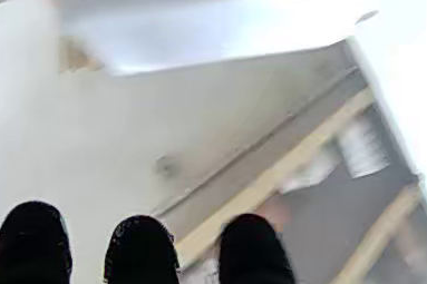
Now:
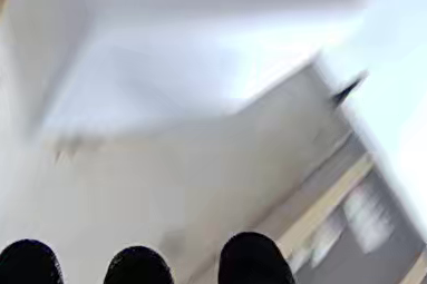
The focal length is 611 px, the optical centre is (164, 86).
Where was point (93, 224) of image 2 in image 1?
[93, 140]
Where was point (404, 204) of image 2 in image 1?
[395, 135]
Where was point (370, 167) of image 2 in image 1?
[370, 101]
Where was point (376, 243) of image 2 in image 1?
[368, 174]
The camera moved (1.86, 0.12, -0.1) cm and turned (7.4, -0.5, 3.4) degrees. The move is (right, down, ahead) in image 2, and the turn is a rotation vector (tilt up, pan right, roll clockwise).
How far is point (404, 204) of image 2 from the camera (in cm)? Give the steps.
Match in image 1: (395, 135)
Lens distortion: small
With the camera's turn undone = (395, 135) rotated by (-7.4, 0.5, -3.4) degrees = (410, 202)
Shift in x = 410 - 404 = 6 px, too small to triangulate
Estimated depth ≈ 117.4 cm
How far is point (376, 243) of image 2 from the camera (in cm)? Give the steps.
Match in image 1: (368, 174)
Lens distortion: small
With the camera's turn undone = (368, 174) rotated by (-7.4, 0.5, -3.4) degrees = (387, 244)
Shift in x = 387 - 376 = 11 px
Pixels from centre = 387 - 164 = 223 px
Depth = (focal length * move right - pixels from centre * move ahead) / shift = (611 * 1.86 - 223 * (-0.1)) / 11 = (1136.46 - (-22.3)) / 11 = 1158.76 / 11 = 105.3 cm
